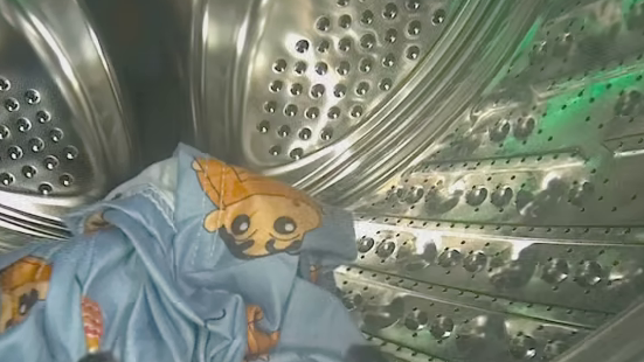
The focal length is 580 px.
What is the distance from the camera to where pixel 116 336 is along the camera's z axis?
0.580 feet

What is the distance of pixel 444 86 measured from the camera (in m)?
0.358

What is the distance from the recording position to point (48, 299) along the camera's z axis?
17.6 cm

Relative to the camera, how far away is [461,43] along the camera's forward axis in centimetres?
34.9

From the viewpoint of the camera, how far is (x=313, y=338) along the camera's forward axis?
0.191m

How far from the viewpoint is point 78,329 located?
0.175 meters

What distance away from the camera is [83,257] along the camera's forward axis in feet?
0.604

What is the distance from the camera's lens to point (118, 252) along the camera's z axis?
0.610 feet
